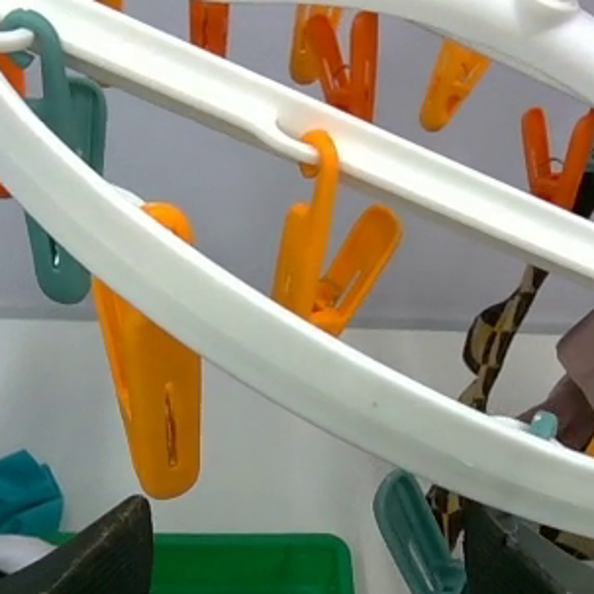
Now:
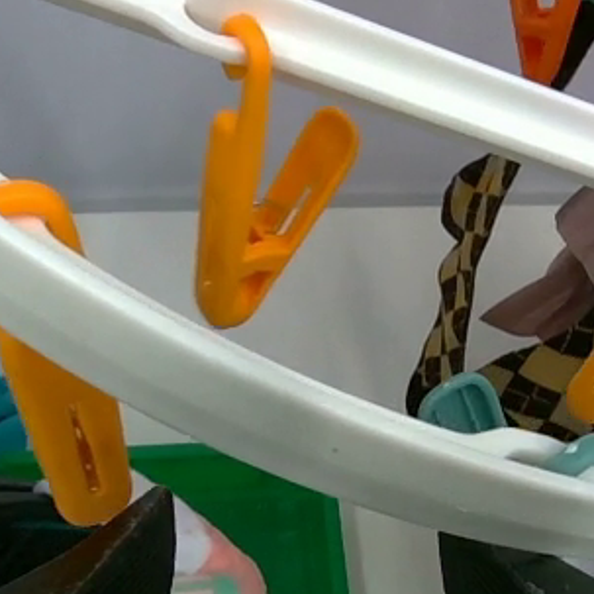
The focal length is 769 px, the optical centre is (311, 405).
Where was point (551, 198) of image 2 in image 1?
[554, 328]
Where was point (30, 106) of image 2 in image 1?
hidden
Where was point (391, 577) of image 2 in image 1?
out of view
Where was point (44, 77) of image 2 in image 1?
hidden
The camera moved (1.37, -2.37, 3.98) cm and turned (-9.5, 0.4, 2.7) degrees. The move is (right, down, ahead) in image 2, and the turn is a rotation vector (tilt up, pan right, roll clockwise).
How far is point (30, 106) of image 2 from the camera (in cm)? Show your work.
Same point in image 1: hidden, so can't triangulate
Estimated depth ≈ 68.3 cm
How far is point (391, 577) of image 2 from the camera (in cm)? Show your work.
Same point in image 1: out of view, so can't triangulate
Estimated depth ≈ 57.9 cm
